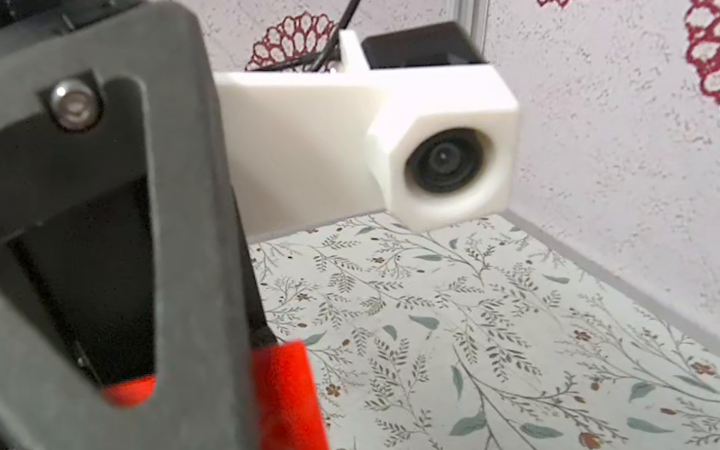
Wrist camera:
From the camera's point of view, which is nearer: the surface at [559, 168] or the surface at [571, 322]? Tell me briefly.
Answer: Going with the surface at [571, 322].
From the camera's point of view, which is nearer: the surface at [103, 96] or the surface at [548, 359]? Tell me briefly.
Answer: Going with the surface at [103, 96].
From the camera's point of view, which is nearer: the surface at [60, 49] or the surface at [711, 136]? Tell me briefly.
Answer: Going with the surface at [60, 49].
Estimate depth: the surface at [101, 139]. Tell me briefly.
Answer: 3.4 in, roughly.
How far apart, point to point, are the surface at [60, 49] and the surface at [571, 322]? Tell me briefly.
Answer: Just about 23.8 in.
